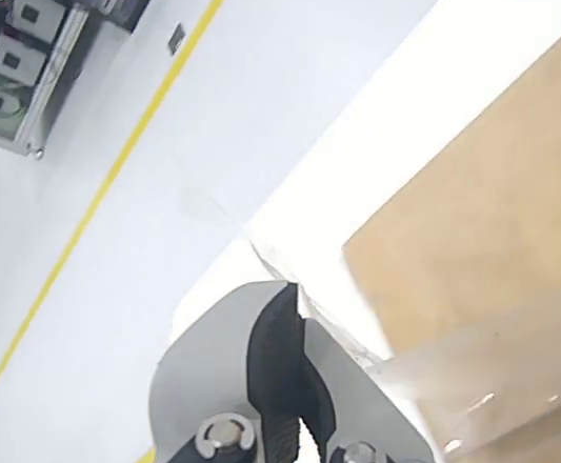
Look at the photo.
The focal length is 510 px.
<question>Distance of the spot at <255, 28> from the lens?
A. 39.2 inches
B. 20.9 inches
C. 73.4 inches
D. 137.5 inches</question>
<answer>C.</answer>
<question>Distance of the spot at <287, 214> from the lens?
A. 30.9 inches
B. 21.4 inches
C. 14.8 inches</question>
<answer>B.</answer>
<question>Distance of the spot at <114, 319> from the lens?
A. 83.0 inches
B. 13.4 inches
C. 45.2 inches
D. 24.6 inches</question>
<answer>A.</answer>
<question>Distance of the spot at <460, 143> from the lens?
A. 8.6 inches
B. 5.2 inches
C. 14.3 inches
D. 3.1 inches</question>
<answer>A.</answer>
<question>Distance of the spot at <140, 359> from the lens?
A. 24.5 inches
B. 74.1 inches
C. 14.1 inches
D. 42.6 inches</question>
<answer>B.</answer>
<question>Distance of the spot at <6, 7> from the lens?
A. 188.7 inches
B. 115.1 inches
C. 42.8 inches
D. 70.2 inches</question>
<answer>B.</answer>
